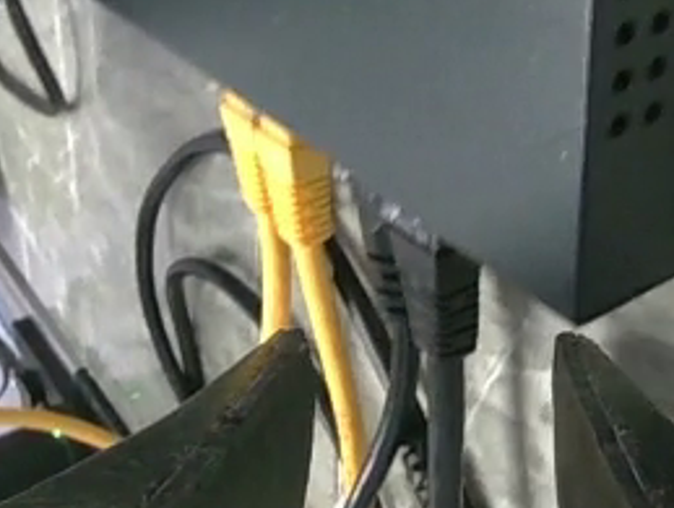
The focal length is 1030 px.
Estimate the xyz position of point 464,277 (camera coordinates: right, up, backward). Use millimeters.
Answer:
(20, -4, -157)

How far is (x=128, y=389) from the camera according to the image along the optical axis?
45.8 cm

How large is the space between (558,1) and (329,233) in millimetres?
108

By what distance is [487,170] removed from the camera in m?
0.116

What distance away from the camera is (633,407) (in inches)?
4.22

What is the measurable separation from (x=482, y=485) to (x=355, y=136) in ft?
0.290

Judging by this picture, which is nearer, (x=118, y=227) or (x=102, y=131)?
(x=102, y=131)

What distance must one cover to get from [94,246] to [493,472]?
26.0cm

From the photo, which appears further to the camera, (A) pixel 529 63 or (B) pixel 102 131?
(B) pixel 102 131

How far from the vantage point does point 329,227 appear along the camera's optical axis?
0.198 meters

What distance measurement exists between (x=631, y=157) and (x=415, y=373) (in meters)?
0.096

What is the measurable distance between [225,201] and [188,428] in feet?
0.545

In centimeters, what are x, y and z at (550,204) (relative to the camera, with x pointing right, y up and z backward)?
(2.3, 0.5, -10.9)

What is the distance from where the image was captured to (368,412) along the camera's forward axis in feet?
0.770

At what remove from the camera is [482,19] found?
0.107 m

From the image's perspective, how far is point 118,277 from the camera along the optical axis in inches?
15.74

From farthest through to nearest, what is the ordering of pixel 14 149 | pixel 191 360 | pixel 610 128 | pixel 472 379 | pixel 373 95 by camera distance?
pixel 14 149 > pixel 191 360 > pixel 472 379 > pixel 373 95 > pixel 610 128

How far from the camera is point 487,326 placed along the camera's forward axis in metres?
0.177

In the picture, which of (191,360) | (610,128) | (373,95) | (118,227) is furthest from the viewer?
(118,227)

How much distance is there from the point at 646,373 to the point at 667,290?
16 millimetres

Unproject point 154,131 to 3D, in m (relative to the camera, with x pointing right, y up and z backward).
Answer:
(-0.051, 0.035, -0.301)

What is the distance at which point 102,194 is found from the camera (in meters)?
0.377

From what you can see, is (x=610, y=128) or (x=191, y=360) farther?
(x=191, y=360)
